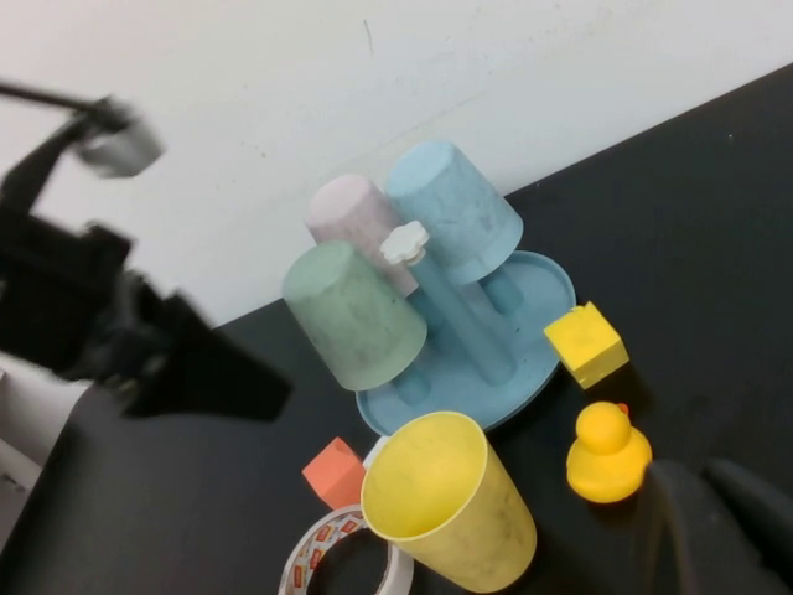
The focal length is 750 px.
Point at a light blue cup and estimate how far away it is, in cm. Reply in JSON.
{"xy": [452, 211], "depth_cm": 42.5}
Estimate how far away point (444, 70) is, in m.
0.51
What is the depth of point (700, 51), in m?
0.49
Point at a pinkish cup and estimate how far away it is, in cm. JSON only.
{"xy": [350, 208], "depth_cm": 43.2}
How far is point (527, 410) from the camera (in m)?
0.41
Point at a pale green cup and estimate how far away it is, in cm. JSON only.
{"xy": [353, 316], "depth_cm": 39.9}
